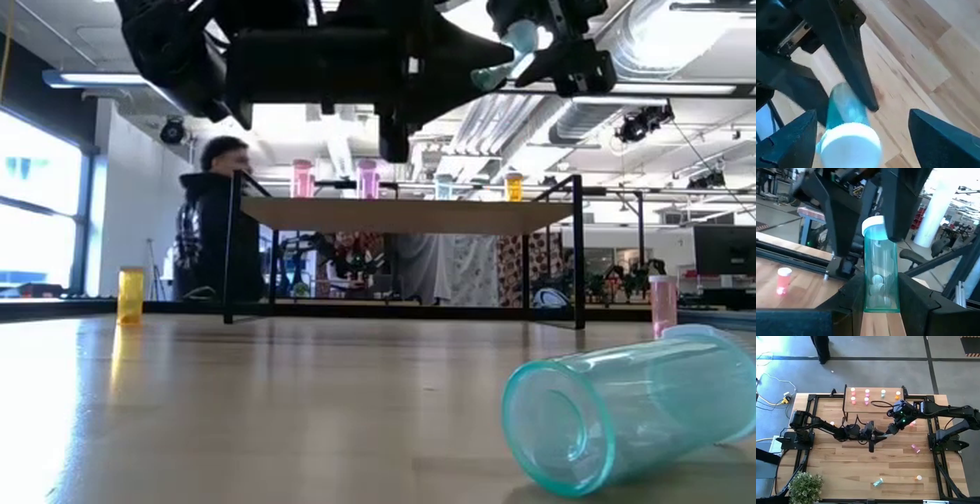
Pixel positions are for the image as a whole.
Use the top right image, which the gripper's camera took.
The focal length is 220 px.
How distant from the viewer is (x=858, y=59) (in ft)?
0.450

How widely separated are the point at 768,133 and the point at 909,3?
1.930 metres

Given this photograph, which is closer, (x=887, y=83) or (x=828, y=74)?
(x=887, y=83)

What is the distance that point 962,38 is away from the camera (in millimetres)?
294

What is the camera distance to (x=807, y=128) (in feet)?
0.271

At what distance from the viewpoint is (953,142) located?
0.074 m

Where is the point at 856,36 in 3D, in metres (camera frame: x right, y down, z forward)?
(-0.008, -0.032, 0.144)

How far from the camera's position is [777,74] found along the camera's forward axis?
14.5 centimetres

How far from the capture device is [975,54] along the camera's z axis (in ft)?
0.948

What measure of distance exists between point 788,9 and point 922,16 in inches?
9.06

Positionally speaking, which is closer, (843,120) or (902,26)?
(843,120)

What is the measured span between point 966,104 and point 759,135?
6.948ft

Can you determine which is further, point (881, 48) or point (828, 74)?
point (828, 74)

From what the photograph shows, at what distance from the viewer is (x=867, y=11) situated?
0.366 meters

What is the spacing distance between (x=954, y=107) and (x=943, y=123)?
229 mm

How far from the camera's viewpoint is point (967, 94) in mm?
296

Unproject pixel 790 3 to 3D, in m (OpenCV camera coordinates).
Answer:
(-0.051, -0.053, 0.136)
